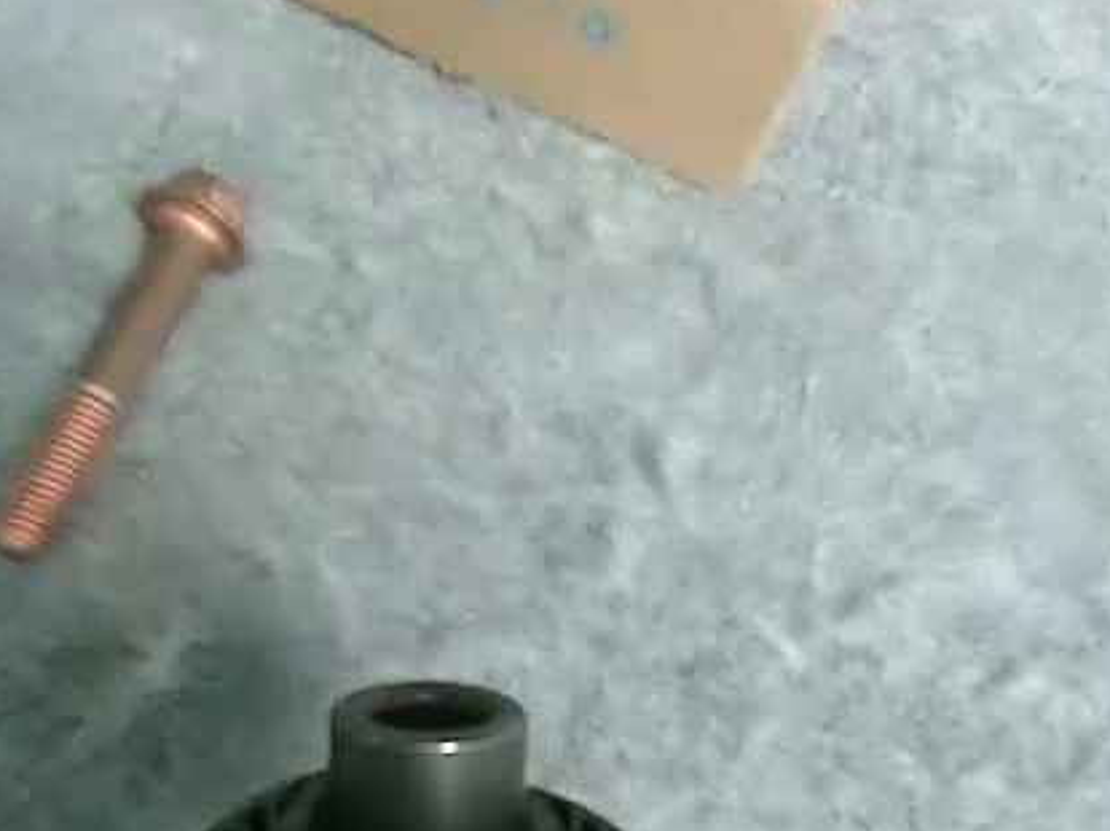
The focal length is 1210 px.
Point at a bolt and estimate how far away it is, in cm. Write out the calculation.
Pixel: (194, 213)
Edge pixels: (42, 551), (217, 176)
Apparent span = √((217 − 42)² + (551 − 176)²) = 414 px
Physical span ≈ 7.1 cm
Distance = focal length × physical span / apparent span = 1210 × 7.1 / 414 = 20.8 cm
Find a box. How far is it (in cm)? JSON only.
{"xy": [668, 49], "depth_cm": 22.4}
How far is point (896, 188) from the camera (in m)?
0.26
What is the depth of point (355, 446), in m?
0.21
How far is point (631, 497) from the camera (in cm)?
21.4
